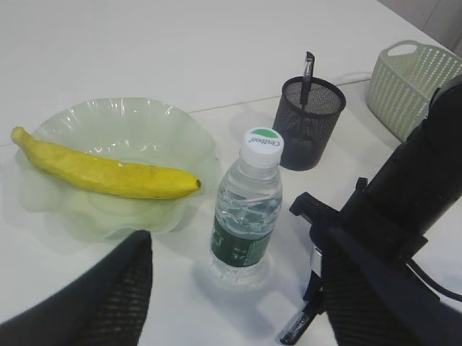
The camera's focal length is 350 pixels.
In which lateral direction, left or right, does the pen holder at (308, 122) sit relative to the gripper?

right

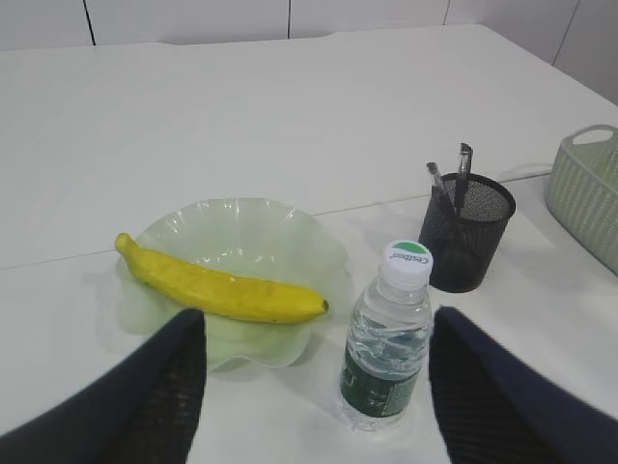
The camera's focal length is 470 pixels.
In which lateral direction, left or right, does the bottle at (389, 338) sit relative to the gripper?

right

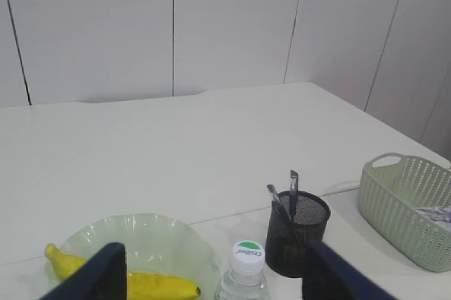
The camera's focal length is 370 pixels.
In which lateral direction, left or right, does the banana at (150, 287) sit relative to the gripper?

left

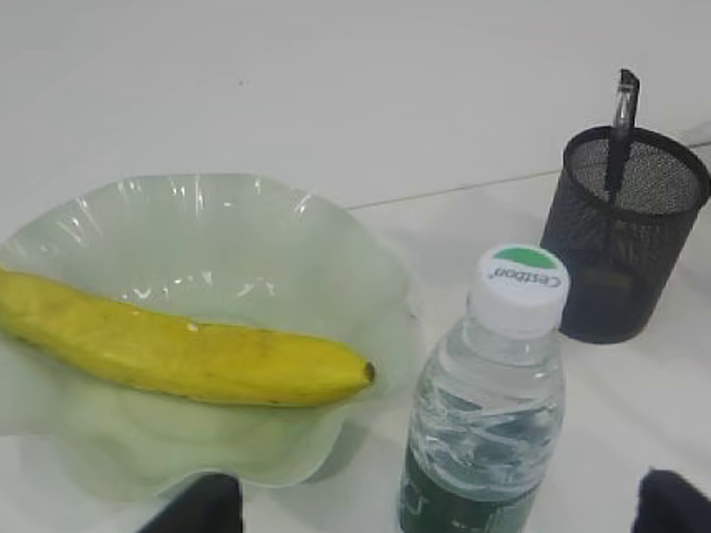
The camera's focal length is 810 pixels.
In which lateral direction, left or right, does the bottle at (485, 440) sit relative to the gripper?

right

